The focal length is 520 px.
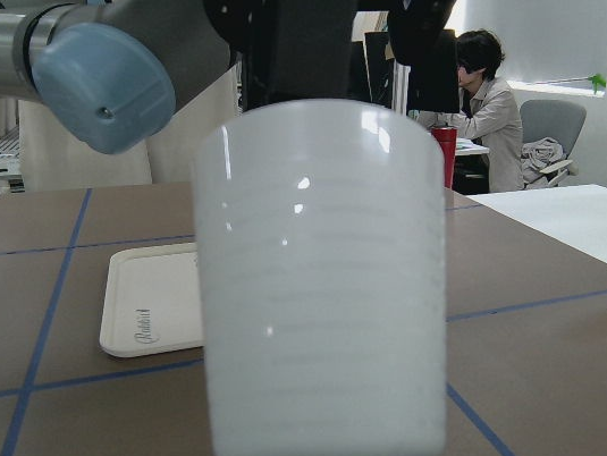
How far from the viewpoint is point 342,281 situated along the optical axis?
153 millimetres

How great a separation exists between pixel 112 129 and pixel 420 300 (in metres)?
0.245

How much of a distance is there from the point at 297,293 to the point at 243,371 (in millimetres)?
29

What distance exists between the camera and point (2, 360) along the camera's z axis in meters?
0.570

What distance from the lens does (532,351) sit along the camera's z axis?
57.2 cm

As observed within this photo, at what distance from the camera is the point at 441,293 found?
0.173m

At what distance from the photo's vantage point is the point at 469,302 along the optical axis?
682 millimetres

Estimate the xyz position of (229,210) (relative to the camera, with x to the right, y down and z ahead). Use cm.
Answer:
(-2.3, -0.6, 16.8)

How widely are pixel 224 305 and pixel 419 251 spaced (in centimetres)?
6.4

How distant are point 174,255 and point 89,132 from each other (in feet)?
1.717

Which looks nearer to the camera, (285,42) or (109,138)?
(285,42)

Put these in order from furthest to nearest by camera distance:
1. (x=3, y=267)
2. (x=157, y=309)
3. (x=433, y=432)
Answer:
(x=3, y=267) → (x=157, y=309) → (x=433, y=432)

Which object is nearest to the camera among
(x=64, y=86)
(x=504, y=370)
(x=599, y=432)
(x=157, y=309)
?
(x=64, y=86)

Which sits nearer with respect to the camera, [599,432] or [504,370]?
[599,432]

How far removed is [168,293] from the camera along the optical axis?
716 millimetres

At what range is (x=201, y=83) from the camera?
0.362 metres

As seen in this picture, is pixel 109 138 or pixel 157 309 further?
pixel 157 309

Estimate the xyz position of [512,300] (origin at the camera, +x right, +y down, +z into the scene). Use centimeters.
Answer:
(27.7, 9.6, 68.8)

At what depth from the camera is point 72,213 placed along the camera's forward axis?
1.053 m

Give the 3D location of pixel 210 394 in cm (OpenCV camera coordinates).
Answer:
(-3.0, 5.4, 17.0)

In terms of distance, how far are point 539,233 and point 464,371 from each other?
488mm

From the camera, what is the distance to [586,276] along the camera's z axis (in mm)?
755

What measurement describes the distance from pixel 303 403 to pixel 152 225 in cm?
88.6
